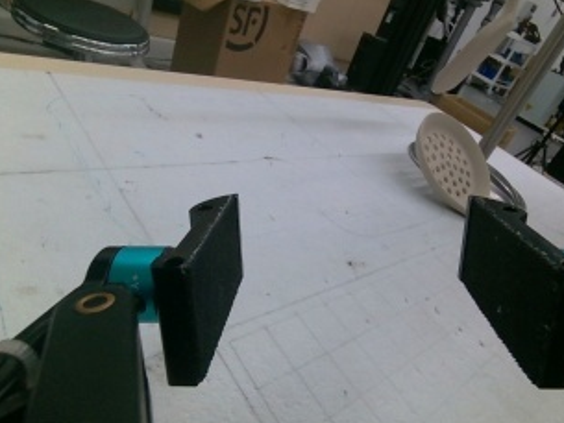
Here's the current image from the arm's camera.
Pixel (21,313): less than 4 inches from camera?
(A) Yes (B) No
B
Pixel (507,217): less than 6.3 inches from camera?
(A) Yes (B) No
A
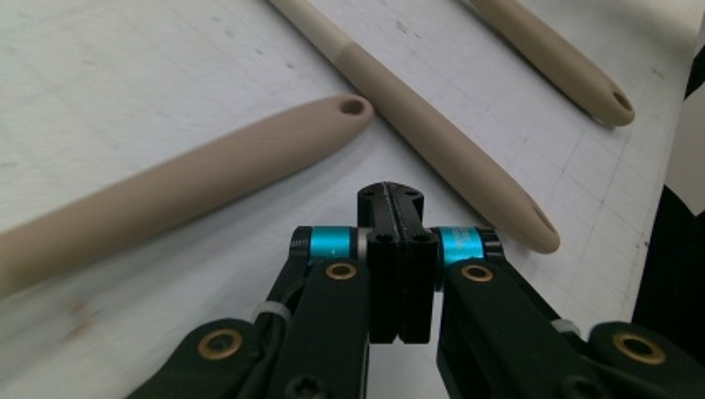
Pixel (496,127): less than 4 inches from camera?
(A) Yes (B) No
B
Pixel (383,42): less than 4 inches from camera?
(A) No (B) Yes
A
